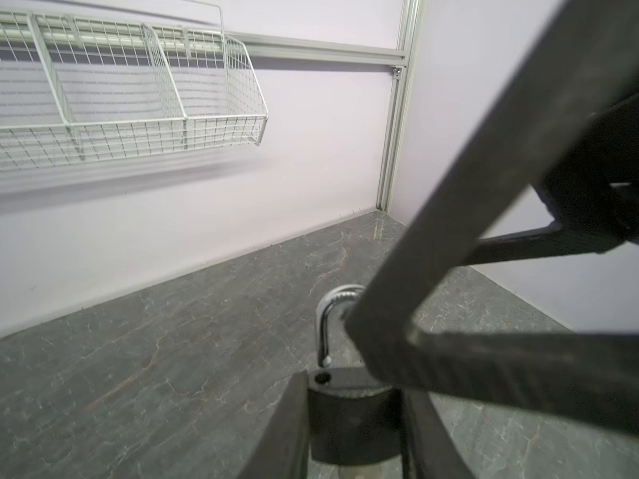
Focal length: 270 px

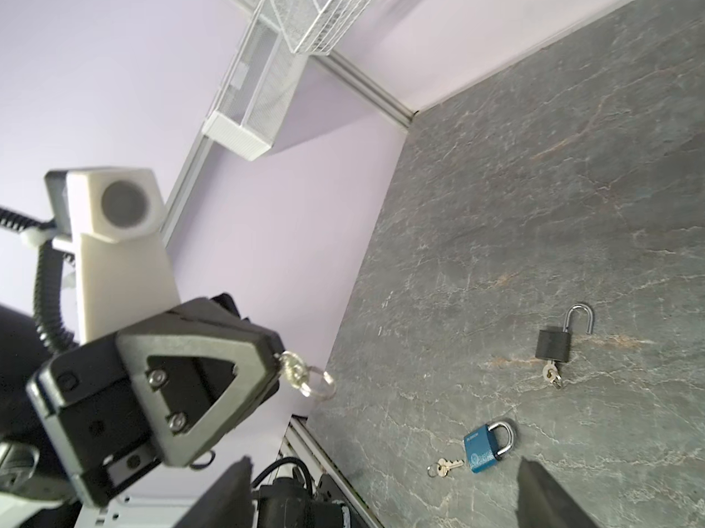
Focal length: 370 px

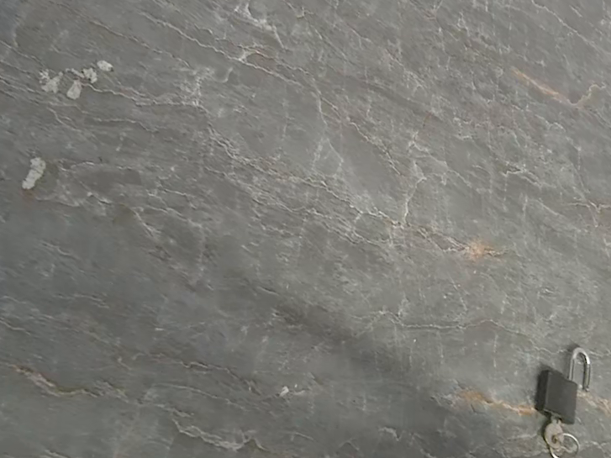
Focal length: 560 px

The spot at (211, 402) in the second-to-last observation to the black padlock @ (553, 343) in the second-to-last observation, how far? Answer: Looks like 332 mm.
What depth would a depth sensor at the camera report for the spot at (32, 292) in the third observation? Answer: 289 mm.
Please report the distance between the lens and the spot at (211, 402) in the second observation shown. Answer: 188 mm or so.
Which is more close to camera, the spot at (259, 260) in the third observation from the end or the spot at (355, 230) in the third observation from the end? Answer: The nearer one is the spot at (259, 260) in the third observation from the end.
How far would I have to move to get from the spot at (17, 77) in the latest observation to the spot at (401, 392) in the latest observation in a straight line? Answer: approx 261 mm
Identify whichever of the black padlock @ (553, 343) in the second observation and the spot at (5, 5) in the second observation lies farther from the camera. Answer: That would be the spot at (5, 5) in the second observation.
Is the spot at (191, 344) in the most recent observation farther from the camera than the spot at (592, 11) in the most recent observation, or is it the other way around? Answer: The spot at (592, 11) in the most recent observation, it's more distant.
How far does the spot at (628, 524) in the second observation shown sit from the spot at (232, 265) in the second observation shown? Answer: approx 710 mm
